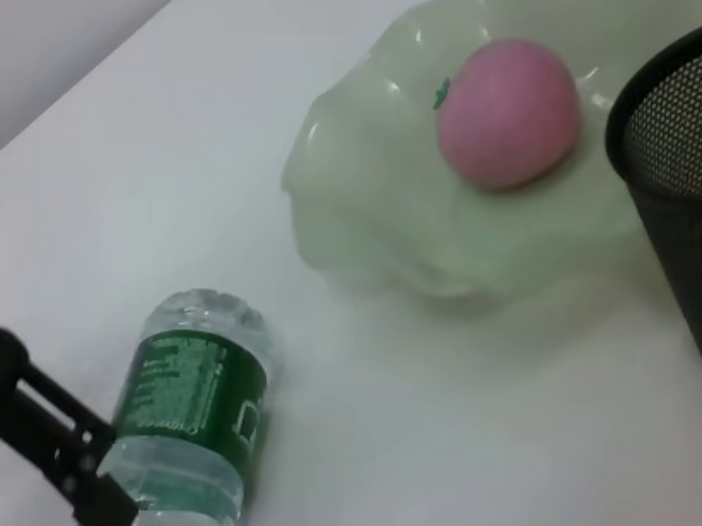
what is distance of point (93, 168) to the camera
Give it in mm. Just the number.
717
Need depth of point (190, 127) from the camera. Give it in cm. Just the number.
69
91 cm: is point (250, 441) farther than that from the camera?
Nope.
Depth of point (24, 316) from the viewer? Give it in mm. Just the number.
621
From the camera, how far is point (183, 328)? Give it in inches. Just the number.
17
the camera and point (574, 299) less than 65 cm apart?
Yep.
